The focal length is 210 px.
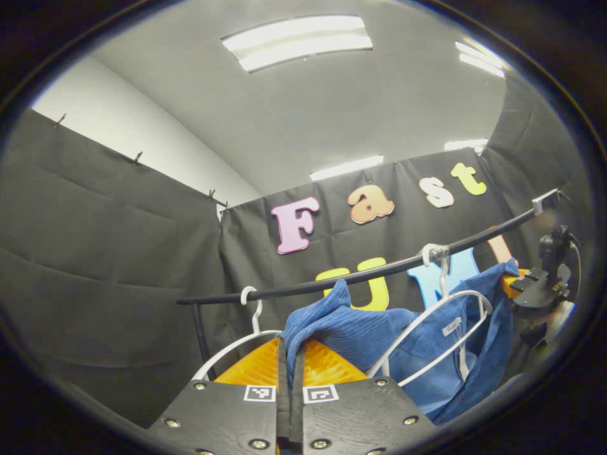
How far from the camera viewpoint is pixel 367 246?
91.9 cm

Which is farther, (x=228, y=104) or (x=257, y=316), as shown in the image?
(x=228, y=104)

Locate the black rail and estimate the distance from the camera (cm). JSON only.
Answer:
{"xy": [360, 275], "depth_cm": 27.0}

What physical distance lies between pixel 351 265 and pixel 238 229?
69.4cm

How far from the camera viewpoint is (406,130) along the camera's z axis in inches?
80.97

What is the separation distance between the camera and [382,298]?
30.00 inches

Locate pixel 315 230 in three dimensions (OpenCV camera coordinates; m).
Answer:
(0.061, 0.020, 1.047)

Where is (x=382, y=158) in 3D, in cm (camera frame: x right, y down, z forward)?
(114.6, -109.9, 257.8)

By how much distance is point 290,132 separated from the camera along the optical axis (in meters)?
2.09

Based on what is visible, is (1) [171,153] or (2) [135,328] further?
(1) [171,153]

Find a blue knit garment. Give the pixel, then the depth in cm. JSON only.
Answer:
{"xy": [360, 335], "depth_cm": 12.9}

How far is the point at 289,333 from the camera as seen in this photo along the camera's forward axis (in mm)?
123

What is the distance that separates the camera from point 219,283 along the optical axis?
97.7 centimetres

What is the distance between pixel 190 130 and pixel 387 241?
87.47 inches

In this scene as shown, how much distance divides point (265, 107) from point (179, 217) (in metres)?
1.55

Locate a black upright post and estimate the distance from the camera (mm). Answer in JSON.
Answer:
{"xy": [200, 332], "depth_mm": 317}

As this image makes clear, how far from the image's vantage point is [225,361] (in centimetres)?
67.9

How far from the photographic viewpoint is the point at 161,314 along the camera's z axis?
0.59 metres

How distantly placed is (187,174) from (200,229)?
752mm

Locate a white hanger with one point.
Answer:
[417, 322]

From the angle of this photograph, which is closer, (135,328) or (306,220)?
(135,328)
